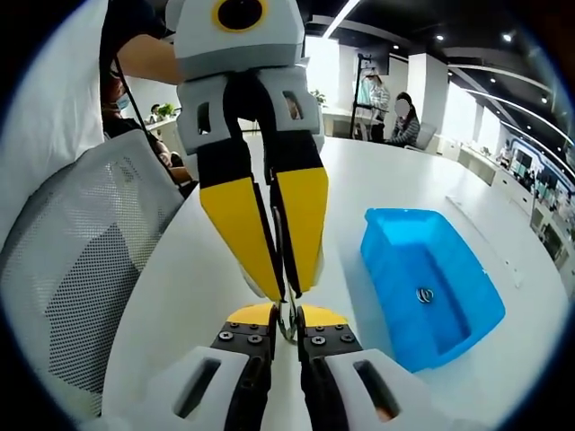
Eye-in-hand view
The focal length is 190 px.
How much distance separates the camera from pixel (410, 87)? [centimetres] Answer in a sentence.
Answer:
From the viewpoint of this photo, pixel (410, 87) is 276.8 centimetres away.
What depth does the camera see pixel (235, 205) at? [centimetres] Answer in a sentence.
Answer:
The estimated depth of pixel (235, 205) from the camera is 6.6 centimetres.
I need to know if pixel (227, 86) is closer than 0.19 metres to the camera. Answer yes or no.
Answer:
Yes
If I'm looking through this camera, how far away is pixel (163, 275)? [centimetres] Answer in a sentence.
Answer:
From the viewpoint of this photo, pixel (163, 275) is 17.0 centimetres away.
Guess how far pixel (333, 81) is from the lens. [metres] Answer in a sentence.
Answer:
From the viewpoint of this photo, pixel (333, 81) is 3.150 metres away.
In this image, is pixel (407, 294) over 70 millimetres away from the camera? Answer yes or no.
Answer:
Yes
